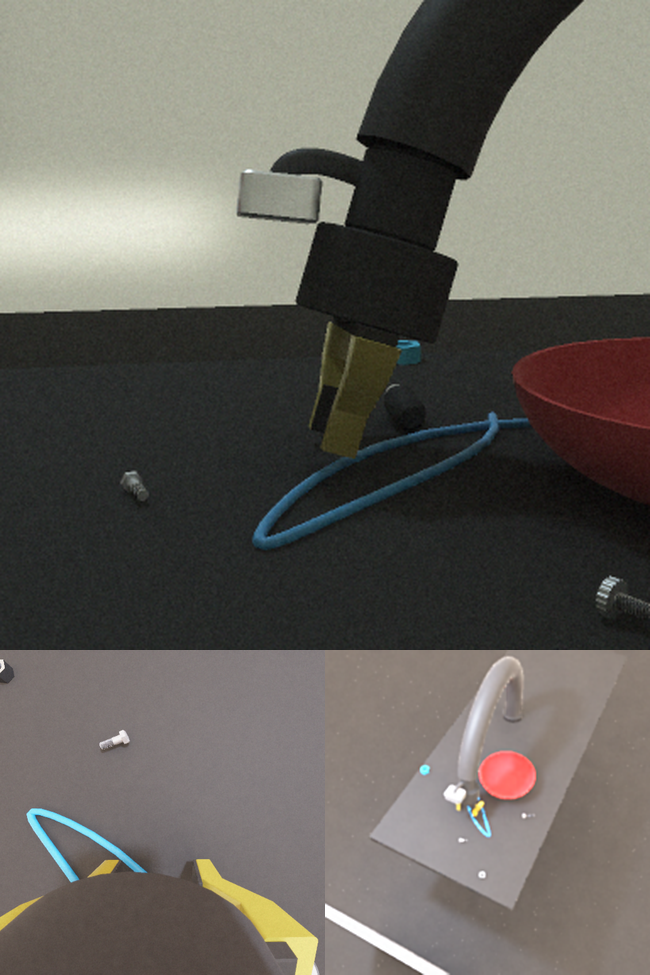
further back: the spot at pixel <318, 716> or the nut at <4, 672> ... nut at <4, 672>
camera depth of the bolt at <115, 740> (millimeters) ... 134
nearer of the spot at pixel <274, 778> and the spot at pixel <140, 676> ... spot at pixel <274, 778>
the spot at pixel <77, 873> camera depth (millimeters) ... 134
